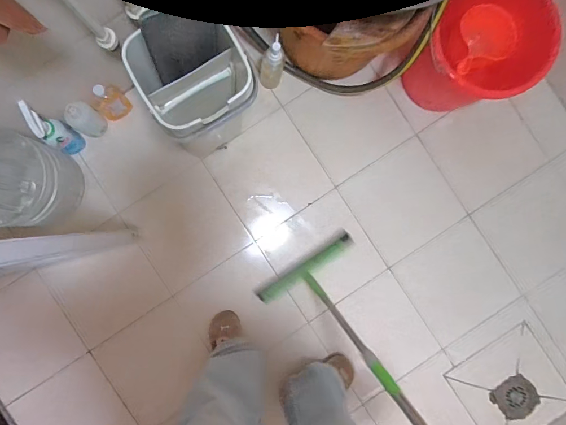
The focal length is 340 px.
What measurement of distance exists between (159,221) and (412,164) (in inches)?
31.89

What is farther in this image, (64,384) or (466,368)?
(466,368)

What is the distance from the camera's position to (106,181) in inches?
40.10

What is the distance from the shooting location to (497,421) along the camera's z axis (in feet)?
3.755

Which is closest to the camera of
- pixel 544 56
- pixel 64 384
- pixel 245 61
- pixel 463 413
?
pixel 245 61

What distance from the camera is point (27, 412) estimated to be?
97.2 cm

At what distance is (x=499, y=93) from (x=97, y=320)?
4.322 feet

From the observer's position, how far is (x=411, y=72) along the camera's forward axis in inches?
41.26

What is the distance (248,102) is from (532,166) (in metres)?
0.940

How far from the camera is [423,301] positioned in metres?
1.122

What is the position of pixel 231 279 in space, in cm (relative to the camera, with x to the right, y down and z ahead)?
(-16.6, 20.9, 106.2)

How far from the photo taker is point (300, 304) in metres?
1.065

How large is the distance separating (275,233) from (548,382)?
967mm

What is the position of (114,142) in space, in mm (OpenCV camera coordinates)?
(-522, -217, 1010)

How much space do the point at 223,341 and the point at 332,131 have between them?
2.352ft

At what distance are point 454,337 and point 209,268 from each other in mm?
789

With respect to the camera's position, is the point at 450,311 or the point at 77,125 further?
the point at 450,311

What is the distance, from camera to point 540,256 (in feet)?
3.875

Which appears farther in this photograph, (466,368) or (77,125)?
(466,368)

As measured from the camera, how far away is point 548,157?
48.06 inches

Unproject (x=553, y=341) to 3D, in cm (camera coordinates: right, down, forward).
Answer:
(83.0, 39.9, 116.9)

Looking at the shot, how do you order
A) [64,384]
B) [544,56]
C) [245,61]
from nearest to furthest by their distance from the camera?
[245,61] < [544,56] < [64,384]

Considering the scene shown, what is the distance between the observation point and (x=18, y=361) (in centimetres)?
97.8
